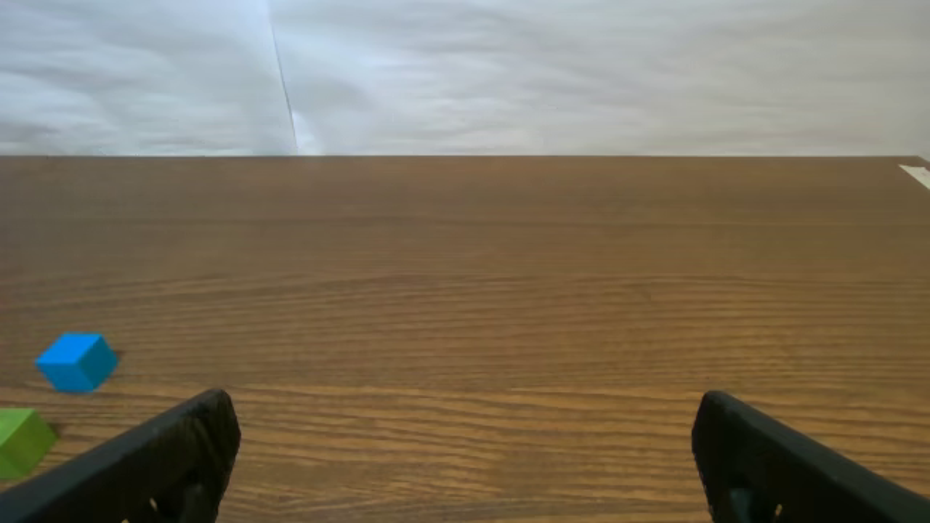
**Are my fingertips within 0.5 m of the small green plastic-looking cube at [26, 436]?**
yes

**Quick one: lateral offset from the jaws to the blue plastic-looking cube at [76, 362]? No need to be exact. Tell me briefly.**
That's 0.24 m left.

**Where along the depth axis is the blue plastic-looking cube at [76, 362], counting from the camera? No need to be exact. Tell me briefly.**
Depth: 0.29 m.

